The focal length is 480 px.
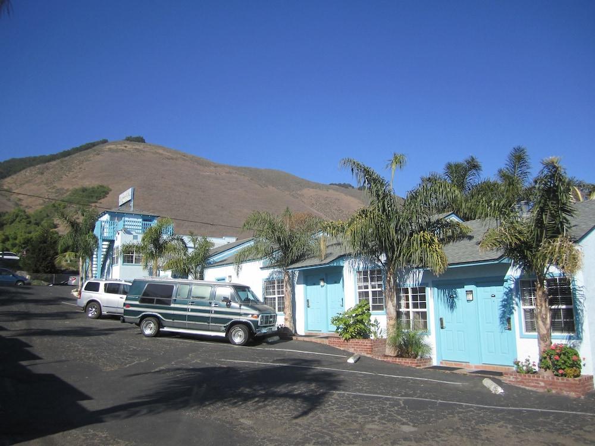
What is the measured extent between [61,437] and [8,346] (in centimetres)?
815

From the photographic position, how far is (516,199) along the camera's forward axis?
458 inches

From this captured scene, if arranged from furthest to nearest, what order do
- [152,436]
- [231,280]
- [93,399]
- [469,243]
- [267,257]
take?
[231,280]
[267,257]
[469,243]
[93,399]
[152,436]

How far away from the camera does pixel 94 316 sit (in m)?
20.9

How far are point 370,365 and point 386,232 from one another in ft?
11.8

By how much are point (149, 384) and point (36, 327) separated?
31.6 ft

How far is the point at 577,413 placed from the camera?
8.14 meters

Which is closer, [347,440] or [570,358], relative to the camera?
[347,440]

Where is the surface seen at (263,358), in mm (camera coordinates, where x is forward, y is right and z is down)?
(12867, -922, 3664)

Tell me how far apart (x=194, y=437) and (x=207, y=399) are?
2.00 metres

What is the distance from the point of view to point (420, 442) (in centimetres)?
654

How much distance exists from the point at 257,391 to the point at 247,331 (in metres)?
6.12

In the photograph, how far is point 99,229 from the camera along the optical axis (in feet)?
122

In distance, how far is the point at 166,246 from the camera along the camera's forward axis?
25.2 metres

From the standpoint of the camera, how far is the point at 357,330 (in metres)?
14.9

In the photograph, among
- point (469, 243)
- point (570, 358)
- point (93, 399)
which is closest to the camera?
point (93, 399)

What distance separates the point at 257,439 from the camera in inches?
257

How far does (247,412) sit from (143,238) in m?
18.7

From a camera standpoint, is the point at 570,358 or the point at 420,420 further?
the point at 570,358

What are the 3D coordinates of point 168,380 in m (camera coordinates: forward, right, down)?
(9.77, -2.65, 3.23)

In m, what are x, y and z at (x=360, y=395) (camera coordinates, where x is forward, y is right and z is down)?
(9.10, 1.20, 3.28)

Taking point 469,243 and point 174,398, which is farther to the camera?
point 469,243

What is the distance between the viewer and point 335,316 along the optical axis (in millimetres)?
16641
